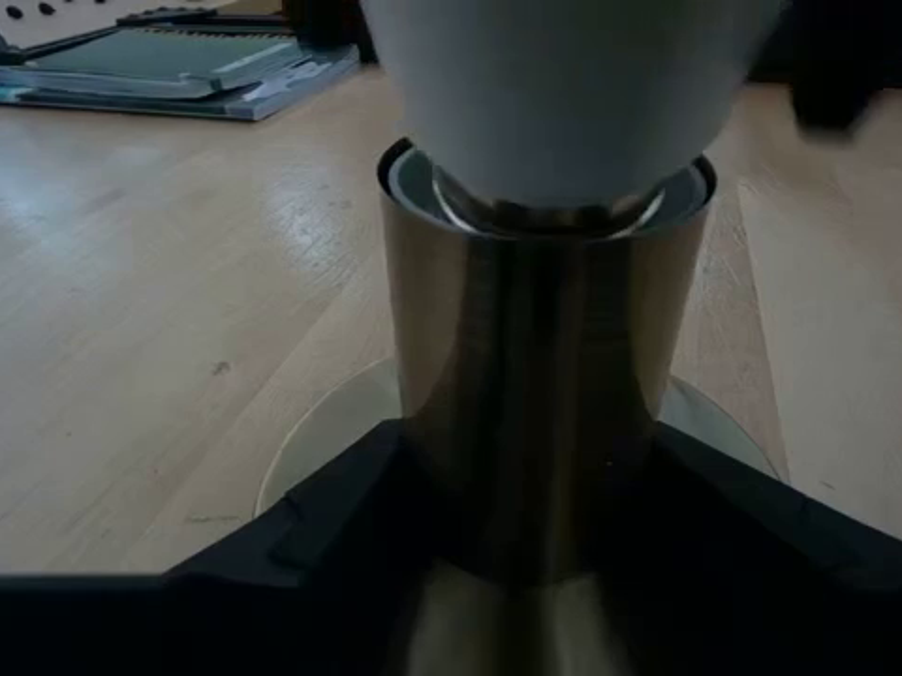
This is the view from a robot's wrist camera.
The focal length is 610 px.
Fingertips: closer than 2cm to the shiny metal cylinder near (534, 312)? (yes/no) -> no
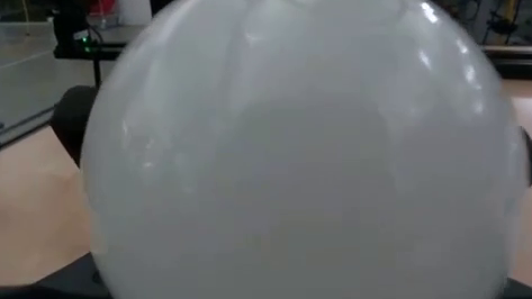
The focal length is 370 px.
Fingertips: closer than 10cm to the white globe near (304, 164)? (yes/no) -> yes
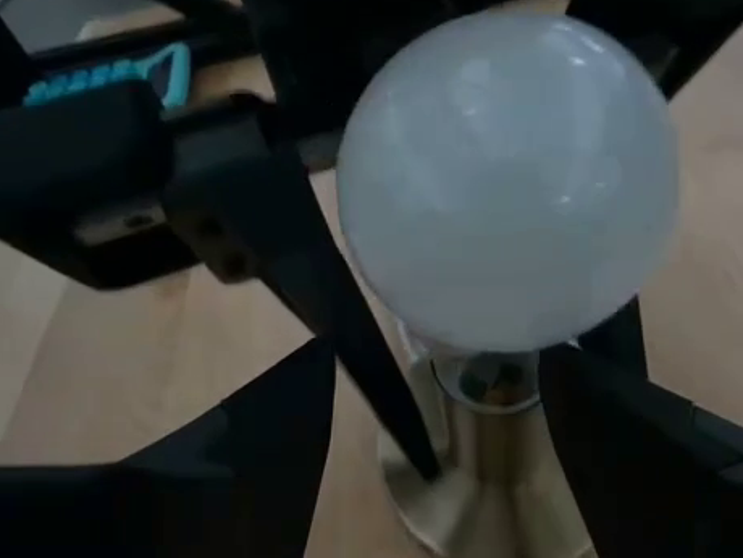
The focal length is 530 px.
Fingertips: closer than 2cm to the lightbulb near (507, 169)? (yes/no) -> no
